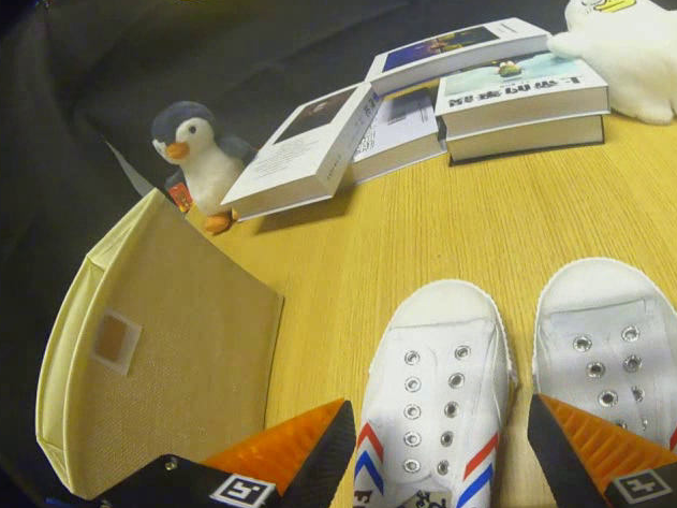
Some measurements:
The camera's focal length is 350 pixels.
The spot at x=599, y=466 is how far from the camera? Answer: 6.2cm
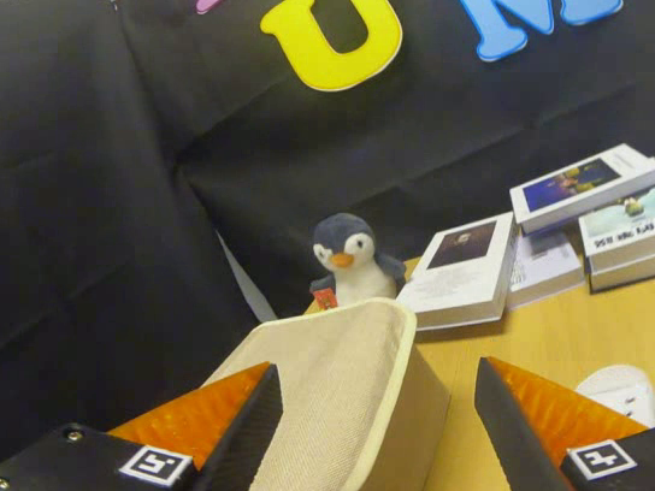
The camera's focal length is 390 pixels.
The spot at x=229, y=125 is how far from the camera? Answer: 104.5cm
